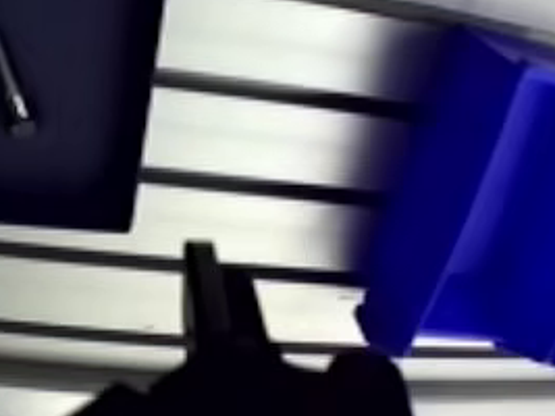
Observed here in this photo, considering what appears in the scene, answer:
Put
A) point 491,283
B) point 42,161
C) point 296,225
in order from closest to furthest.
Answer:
point 42,161
point 296,225
point 491,283

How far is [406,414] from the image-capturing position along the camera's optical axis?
0.370ft

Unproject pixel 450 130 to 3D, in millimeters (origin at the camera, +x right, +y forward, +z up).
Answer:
(81, 363, 35)

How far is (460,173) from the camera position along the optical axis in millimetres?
350

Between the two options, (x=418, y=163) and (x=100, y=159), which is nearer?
(x=100, y=159)

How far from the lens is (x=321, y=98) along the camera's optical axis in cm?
38.5

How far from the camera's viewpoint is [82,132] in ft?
1.152

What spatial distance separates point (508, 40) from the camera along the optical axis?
0.364 meters

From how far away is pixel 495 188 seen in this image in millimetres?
428

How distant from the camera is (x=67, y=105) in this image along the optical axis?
1.126 feet

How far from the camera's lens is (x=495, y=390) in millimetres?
509

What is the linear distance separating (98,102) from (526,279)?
0.249 metres

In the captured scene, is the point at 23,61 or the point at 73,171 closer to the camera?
the point at 23,61

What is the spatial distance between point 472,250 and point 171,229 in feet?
0.567

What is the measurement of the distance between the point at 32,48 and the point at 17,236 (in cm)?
10.0

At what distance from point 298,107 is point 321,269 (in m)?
0.102

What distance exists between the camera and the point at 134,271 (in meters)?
0.402

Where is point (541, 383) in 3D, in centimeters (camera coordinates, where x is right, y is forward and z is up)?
(18.7, 52.5, -12.1)

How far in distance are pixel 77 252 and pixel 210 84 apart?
0.111m

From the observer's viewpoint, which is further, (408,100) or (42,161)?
(408,100)

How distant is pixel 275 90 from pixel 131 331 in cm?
15.6

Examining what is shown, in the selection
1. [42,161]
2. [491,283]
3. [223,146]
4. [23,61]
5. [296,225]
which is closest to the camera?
[23,61]

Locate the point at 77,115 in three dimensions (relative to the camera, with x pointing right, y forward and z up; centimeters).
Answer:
(-8.9, 34.7, 4.1)
